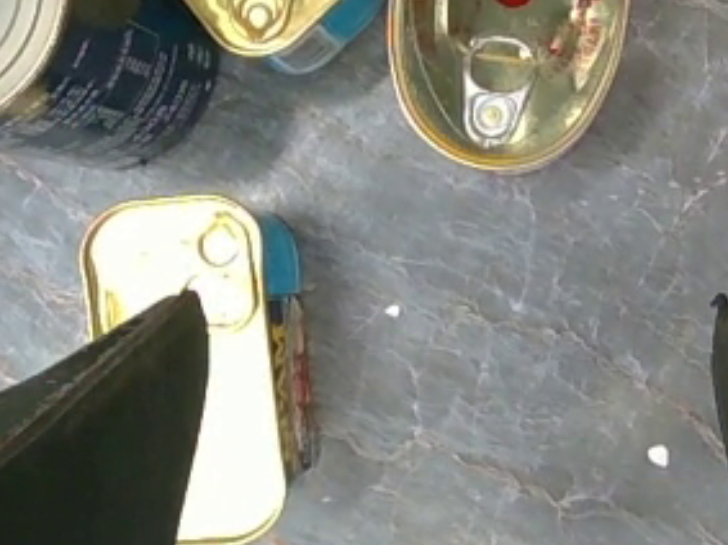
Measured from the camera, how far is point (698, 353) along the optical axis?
31.7cm

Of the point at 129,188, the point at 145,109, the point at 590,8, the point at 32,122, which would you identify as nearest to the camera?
the point at 32,122

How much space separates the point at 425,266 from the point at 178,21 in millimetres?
109

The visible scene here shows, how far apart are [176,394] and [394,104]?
0.696 ft

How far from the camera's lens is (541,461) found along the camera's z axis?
328mm

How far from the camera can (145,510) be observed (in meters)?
0.126

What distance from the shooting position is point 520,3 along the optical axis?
0.287 meters

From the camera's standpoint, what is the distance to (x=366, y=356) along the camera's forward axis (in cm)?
33.8

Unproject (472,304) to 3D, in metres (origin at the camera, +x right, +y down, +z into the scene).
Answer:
(0.036, 0.010, 0.331)

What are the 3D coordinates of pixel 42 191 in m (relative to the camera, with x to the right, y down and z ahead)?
(-0.110, -0.028, 0.358)

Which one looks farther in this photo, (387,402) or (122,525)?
(387,402)

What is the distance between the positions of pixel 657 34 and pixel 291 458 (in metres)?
0.177

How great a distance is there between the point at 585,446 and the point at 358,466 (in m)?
0.075

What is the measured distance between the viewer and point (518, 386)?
1.078ft

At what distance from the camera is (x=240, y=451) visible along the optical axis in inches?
11.62

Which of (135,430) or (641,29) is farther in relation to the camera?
(641,29)

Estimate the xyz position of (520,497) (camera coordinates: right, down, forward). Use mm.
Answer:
(52, 73, 329)

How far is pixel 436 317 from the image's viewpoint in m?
0.333

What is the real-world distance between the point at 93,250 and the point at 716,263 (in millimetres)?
192

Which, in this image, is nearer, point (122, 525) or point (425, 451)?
point (122, 525)

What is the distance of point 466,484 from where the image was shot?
332 millimetres

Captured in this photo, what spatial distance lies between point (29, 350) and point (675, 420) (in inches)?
8.65

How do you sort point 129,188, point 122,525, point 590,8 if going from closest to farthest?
point 122,525 → point 590,8 → point 129,188
